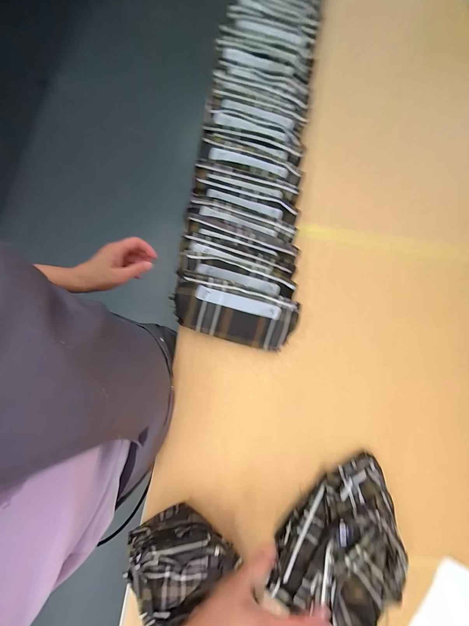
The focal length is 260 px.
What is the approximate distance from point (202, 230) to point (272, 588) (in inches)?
25.39

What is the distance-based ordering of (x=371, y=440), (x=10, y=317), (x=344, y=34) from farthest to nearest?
(x=344, y=34)
(x=371, y=440)
(x=10, y=317)

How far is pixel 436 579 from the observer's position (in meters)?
0.485

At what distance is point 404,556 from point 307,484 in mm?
185

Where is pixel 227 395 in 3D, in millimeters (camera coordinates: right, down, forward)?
(-14, 165, 528)

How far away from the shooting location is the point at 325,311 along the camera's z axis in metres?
0.584

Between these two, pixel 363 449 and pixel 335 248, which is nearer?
pixel 363 449

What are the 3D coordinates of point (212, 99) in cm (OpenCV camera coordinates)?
(-4.9, -48.4, 60.0)

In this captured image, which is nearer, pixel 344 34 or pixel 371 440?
pixel 371 440

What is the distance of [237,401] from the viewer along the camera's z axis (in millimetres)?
526

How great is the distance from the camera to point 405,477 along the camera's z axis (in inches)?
21.08

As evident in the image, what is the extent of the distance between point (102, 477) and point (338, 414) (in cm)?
44.1

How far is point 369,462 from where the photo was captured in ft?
1.614

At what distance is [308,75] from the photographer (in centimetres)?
61.9

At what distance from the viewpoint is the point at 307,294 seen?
56.7 cm

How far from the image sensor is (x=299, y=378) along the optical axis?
0.537 meters

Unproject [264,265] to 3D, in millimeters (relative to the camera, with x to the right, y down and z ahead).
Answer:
(61, -96, 538)

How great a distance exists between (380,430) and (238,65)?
87.3cm

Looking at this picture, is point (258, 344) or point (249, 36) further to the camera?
point (249, 36)

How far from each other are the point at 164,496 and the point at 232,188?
632 millimetres

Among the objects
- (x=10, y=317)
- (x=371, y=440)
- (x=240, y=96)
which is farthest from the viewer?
(x=240, y=96)

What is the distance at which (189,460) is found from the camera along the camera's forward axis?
0.506 m

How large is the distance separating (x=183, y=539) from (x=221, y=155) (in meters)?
0.719
